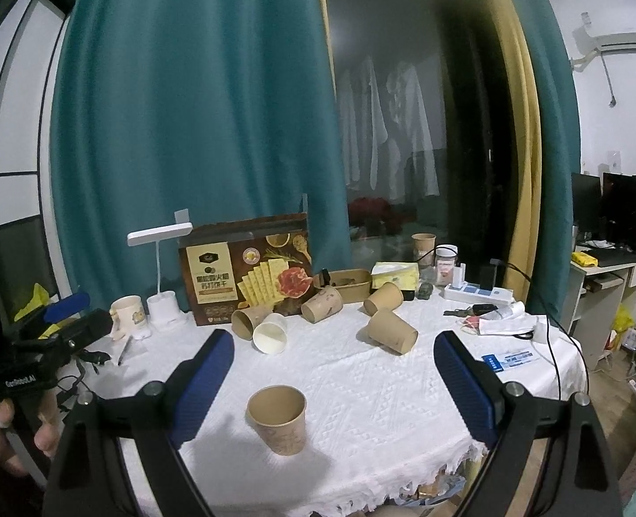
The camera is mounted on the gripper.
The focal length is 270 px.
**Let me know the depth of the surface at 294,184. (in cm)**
72.4 centimetres

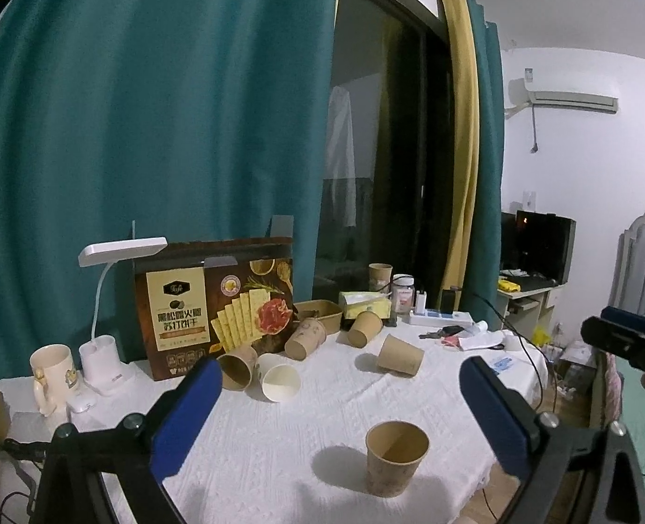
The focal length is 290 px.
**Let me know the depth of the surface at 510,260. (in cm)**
163.1 centimetres

